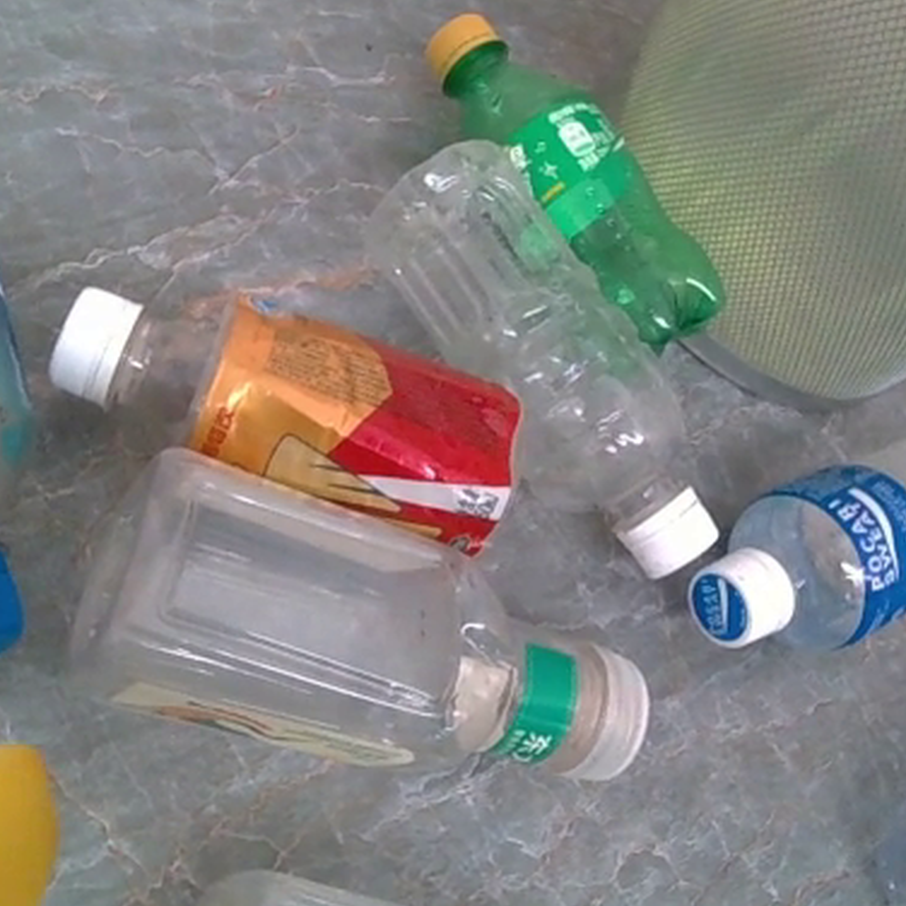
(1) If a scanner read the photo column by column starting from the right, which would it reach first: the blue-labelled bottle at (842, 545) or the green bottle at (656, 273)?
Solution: the blue-labelled bottle
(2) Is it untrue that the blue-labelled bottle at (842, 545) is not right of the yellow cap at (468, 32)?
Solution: yes
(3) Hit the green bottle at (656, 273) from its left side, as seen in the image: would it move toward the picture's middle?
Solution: no
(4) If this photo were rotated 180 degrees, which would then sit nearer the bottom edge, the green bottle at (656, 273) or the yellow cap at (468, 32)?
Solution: the yellow cap
